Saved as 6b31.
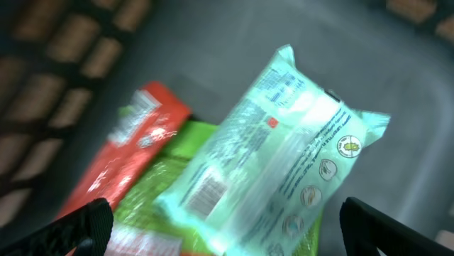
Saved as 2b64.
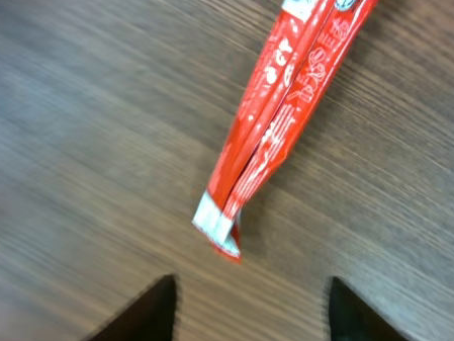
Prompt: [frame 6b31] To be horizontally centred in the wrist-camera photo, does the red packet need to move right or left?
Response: Right

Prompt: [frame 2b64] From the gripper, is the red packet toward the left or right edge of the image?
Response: Right

